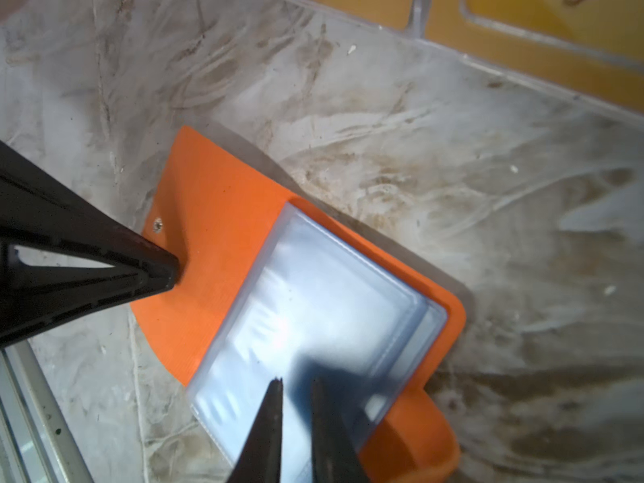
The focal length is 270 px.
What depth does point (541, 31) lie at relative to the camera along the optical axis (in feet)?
0.272

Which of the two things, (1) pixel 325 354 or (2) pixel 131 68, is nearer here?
(1) pixel 325 354

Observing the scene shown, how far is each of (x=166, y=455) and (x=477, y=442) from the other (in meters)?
0.146

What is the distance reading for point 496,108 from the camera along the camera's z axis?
0.096 m

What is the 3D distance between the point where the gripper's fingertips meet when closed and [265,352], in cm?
1.9

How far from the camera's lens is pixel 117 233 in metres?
0.104

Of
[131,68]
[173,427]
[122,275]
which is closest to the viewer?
[122,275]

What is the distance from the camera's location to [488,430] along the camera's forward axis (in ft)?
0.296

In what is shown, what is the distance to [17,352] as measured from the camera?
0.656 ft

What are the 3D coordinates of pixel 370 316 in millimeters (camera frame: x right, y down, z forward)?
(16, 24, 92)

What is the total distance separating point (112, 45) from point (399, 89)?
0.207 m

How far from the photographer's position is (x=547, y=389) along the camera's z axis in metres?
0.086

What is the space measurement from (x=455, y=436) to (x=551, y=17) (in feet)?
0.393

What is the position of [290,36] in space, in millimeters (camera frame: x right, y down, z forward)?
(-16, -91, 126)

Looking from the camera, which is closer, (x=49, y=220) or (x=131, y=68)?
(x=49, y=220)

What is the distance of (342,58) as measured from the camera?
11.6 cm

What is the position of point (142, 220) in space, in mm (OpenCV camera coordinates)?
(-109, -12, 155)

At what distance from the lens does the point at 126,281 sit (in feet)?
0.375

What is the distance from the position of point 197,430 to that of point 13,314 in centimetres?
9.0

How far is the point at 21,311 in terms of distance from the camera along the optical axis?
93 millimetres

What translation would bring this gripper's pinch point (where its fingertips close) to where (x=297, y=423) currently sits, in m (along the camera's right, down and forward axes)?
(0.000, 0.012, 0.004)

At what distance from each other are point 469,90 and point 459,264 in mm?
57

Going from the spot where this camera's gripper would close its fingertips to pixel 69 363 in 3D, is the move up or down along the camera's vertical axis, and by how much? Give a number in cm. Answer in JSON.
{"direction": "down", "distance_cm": 2.9}

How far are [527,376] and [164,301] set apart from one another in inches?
5.95

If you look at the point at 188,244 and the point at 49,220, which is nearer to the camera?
the point at 49,220

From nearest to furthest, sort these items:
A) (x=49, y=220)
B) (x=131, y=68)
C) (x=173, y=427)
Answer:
(x=49, y=220)
(x=173, y=427)
(x=131, y=68)

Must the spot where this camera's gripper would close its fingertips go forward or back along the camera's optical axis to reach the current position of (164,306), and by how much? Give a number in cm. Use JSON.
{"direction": "forward", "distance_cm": 4.0}
